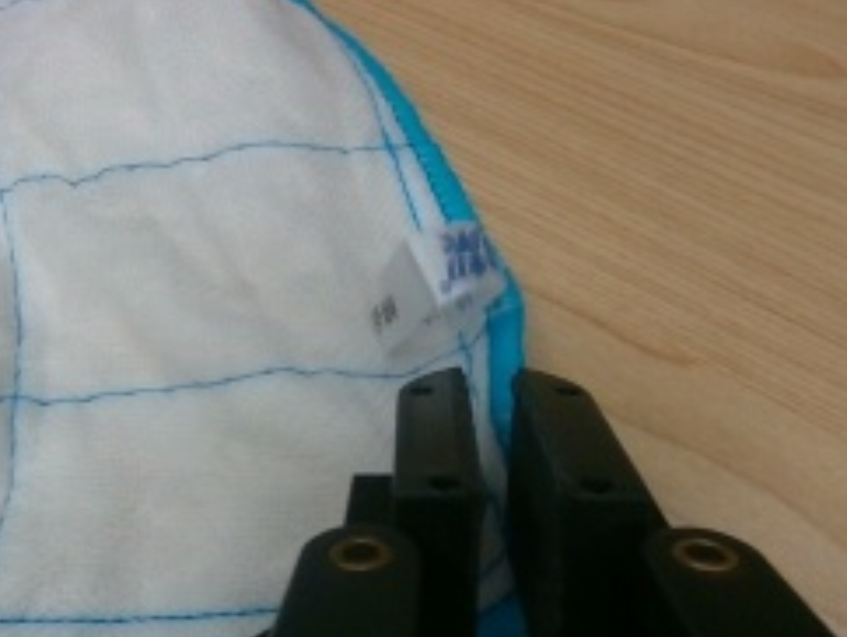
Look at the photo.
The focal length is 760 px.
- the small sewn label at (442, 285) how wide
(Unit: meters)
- About 0.013 meters.
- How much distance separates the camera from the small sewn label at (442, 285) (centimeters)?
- About 10.7 centimeters.
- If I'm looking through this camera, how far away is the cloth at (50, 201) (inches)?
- About 5.1 inches.
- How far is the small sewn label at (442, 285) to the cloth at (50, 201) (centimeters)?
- About 7.3 centimeters.
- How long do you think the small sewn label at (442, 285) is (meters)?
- About 0.019 meters.
